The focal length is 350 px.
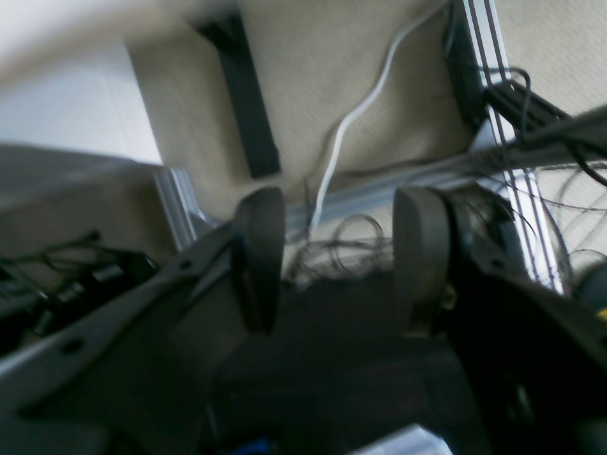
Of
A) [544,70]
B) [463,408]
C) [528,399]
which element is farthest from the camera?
[544,70]

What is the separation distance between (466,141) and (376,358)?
0.577 m

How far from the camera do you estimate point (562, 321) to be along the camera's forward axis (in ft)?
0.184

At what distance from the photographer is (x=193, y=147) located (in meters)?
0.990

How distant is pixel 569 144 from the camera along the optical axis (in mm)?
407

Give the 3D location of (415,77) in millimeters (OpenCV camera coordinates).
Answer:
(264, -354, 793)

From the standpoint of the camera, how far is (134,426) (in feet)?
0.220

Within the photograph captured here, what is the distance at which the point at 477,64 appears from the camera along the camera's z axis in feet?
2.401

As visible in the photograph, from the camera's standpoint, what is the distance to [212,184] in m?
0.989

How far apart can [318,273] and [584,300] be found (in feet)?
2.192

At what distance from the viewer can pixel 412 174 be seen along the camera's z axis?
815 millimetres

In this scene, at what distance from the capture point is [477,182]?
0.769m

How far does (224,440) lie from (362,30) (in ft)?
2.835

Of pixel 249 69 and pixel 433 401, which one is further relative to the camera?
pixel 249 69

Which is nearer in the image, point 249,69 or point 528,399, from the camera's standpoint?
point 528,399

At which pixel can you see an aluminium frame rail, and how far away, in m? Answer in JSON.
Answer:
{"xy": [523, 208], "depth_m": 0.737}

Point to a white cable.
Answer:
[350, 119]

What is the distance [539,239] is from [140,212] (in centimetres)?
95.4

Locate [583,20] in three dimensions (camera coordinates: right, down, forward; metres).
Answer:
(0.635, -0.474, 0.710)
